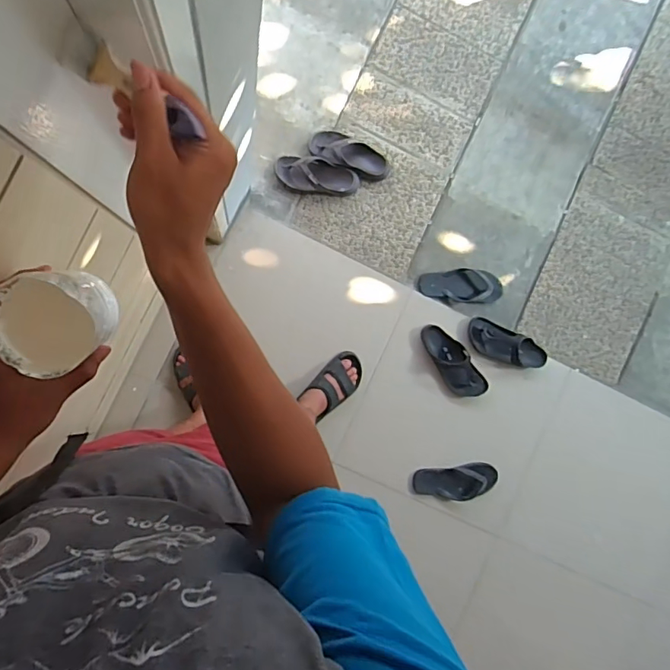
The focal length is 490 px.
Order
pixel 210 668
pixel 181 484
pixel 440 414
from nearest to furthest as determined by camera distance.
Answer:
1. pixel 210 668
2. pixel 181 484
3. pixel 440 414

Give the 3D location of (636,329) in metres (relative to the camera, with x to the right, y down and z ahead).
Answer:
(1.036, -0.024, 1.808)

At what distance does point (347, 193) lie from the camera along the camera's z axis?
5.116 ft

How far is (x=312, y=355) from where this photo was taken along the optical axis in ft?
5.127

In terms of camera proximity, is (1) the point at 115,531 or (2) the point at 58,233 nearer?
(1) the point at 115,531

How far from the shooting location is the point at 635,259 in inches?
69.88

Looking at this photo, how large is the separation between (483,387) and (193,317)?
1426 millimetres

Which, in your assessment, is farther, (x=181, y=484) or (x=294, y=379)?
(x=294, y=379)

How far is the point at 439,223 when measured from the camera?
1.645m

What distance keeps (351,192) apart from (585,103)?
908 millimetres

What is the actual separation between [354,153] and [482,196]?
459 millimetres

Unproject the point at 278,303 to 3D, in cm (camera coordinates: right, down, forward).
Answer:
(-17.9, -10.2, 152.4)

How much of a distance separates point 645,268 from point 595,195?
298mm

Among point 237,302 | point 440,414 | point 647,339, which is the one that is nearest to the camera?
point 237,302

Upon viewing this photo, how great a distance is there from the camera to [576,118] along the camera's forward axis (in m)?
1.732

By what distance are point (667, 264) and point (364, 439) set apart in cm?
120.8

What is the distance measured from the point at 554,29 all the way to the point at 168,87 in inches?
72.58

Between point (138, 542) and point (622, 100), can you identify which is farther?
point (622, 100)

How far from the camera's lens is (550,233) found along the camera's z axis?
172.8cm

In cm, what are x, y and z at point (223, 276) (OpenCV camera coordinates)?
(-34.0, -17.8, 145.7)

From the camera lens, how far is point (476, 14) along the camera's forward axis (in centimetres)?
164.2

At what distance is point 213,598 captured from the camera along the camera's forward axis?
286mm

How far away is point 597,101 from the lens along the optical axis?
1.759 meters
